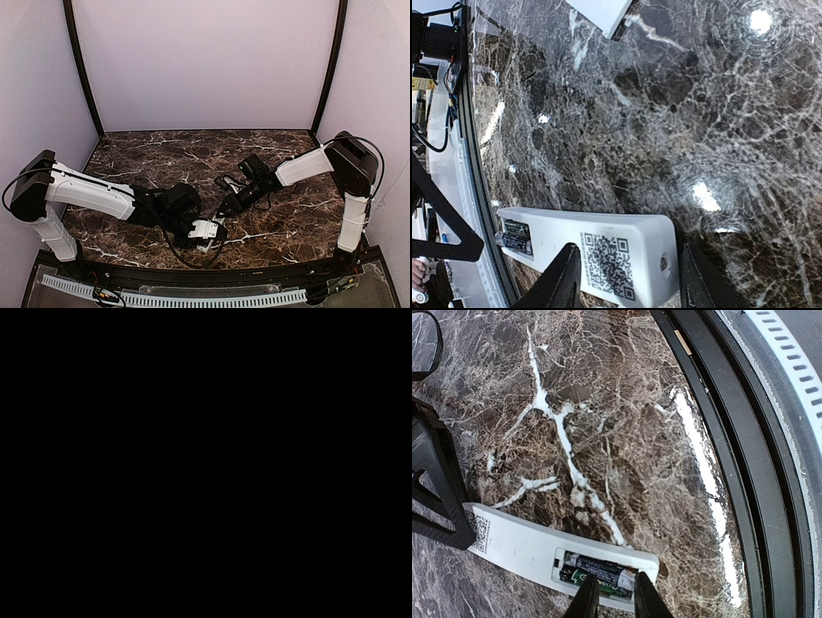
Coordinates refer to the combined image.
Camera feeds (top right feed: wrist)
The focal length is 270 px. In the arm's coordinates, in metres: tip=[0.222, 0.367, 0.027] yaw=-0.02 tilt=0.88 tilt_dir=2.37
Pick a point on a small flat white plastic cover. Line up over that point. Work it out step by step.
Small flat white plastic cover: at (600, 2)
Where the gripper would land: (631, 256)
Offset right in the picture ≈ -0.034 m
Offset up in the picture ≈ 0.120 m
Picture right, in the arm's axes = (cos(yaw), sin(yaw)) = (cos(-0.02), sin(-0.02)) = (1.000, -0.020)
Picture up, in the arm's axes = (-sin(yaw), cos(yaw)) = (0.020, 1.000)
Move = offset right × picture right + offset up × picture up = -0.034 × (1.000, -0.020) + 0.120 × (0.020, 1.000) = (-0.032, 0.121) m
Target = tip + move = (0.222, 0.367) + (-0.032, 0.121) = (0.190, 0.488) m
Length of the move = √((-0.032)² + 0.121²) = 0.125 m
Already lined up (within 0.02 m)? 0.125 ≥ 0.02, so no
